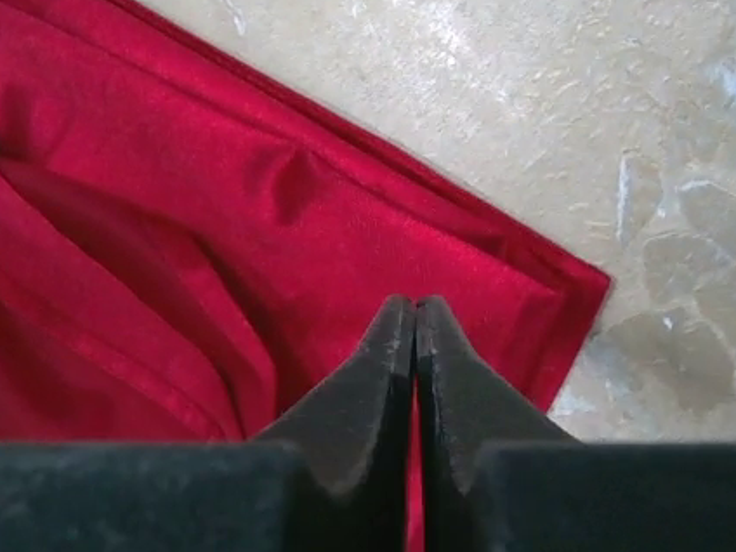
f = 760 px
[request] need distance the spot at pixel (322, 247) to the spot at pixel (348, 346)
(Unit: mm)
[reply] 28mm
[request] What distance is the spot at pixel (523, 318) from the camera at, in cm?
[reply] 18.8cm
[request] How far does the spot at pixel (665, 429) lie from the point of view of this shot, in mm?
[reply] 179mm
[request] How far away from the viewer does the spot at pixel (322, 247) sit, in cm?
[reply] 20.9cm
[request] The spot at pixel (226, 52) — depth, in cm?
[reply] 21.9cm
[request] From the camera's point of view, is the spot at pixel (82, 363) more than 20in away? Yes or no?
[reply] No
